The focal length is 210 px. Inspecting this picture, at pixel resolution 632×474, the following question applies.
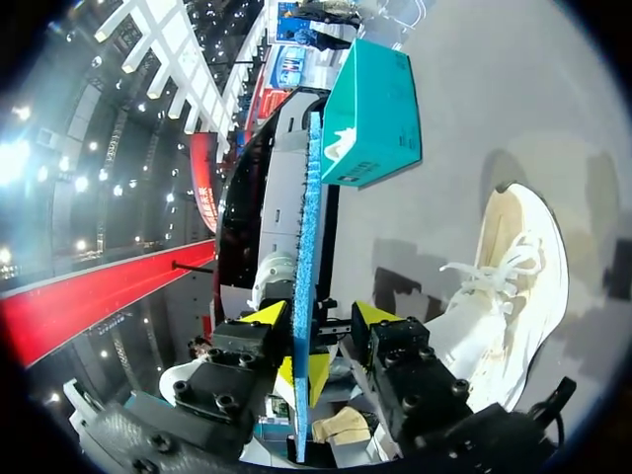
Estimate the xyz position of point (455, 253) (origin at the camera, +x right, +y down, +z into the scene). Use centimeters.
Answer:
(19.7, 3.8, 25.9)

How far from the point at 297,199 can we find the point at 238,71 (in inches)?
290.31

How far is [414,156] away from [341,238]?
55.8cm

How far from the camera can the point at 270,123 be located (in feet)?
8.27

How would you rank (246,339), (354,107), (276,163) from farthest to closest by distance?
(276,163), (354,107), (246,339)

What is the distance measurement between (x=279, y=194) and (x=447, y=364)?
2.54 meters

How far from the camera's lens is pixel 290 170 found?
253.0cm

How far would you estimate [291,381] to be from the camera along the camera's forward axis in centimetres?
10.1

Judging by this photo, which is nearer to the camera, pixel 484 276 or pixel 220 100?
pixel 484 276

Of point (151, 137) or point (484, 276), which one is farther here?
point (151, 137)

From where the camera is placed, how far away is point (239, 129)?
635.8 cm

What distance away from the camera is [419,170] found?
0.36 m

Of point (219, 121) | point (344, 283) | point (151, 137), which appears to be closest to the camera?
point (344, 283)

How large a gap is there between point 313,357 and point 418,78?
514 millimetres

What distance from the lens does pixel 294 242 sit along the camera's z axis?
2.52 metres

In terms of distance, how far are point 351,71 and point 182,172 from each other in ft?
24.14

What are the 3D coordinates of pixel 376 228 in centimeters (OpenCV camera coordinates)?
(14.9, 0.3, 54.5)

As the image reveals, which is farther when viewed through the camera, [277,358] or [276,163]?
[276,163]

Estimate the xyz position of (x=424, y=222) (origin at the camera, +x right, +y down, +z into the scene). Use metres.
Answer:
(0.187, -0.009, 0.346)

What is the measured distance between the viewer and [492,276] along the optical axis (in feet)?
0.40

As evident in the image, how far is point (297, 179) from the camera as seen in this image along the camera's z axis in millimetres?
2538

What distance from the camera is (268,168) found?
253.3 centimetres

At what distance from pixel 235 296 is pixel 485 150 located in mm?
2835
